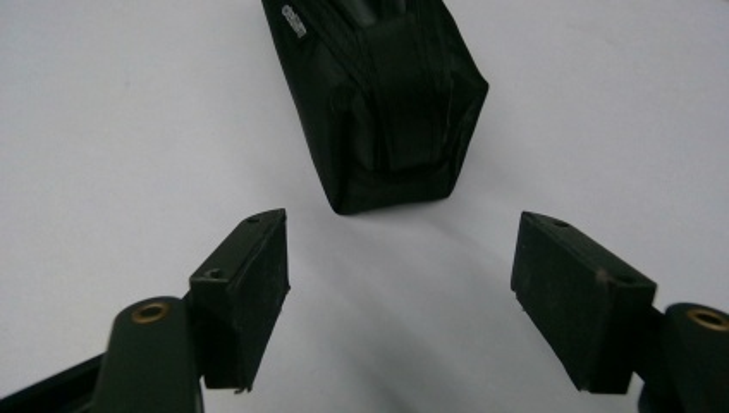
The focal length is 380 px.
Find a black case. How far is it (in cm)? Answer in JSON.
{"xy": [387, 86], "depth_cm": 11.5}
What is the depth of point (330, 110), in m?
0.12
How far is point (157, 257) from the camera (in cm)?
15.5
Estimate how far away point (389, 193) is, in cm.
15.1
